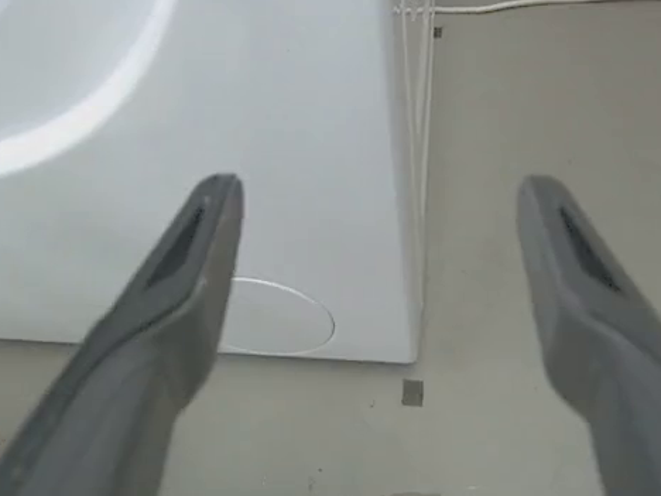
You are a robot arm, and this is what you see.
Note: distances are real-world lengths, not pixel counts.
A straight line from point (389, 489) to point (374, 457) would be 2.5 centimeters long.
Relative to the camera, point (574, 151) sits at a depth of 67.2 centimeters.
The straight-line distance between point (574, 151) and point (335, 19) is 46.3 centimeters.
